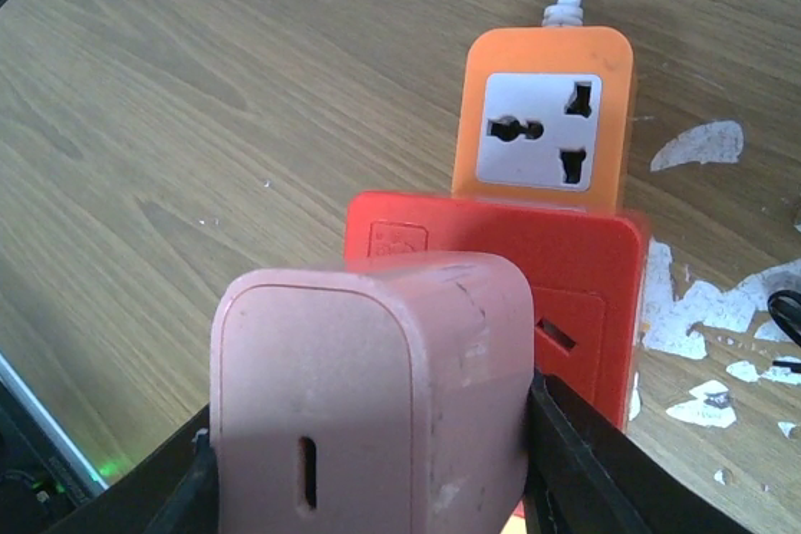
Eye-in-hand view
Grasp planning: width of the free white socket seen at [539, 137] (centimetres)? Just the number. 3
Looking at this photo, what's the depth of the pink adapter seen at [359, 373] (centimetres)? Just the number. 7
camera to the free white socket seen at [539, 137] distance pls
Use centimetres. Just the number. 17
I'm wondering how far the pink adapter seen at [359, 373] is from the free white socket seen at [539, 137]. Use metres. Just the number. 0.12
